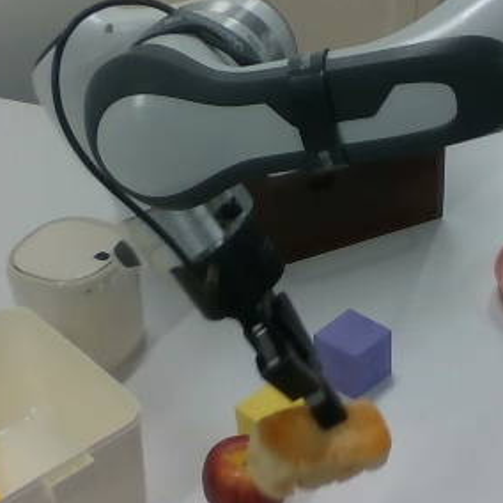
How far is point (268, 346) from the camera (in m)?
0.78
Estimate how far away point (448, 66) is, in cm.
57.5
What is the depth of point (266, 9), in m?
0.72
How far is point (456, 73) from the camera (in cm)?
57.6
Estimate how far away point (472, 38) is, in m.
0.58
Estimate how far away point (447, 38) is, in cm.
57.9
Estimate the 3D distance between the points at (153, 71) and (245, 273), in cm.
20.7
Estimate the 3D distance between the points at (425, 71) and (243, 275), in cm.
24.8
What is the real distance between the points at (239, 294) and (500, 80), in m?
0.28
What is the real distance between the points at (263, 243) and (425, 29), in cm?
24.9
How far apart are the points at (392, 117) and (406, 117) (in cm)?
0.8
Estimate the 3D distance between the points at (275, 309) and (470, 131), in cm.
26.7
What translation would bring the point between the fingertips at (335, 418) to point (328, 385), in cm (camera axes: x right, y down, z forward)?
-0.7, -2.8, -1.2
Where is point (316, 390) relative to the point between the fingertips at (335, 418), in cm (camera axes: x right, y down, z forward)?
-1.7, -2.6, -2.5
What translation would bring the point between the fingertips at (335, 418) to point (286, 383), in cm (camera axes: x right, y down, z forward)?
-4.2, -3.7, -6.2
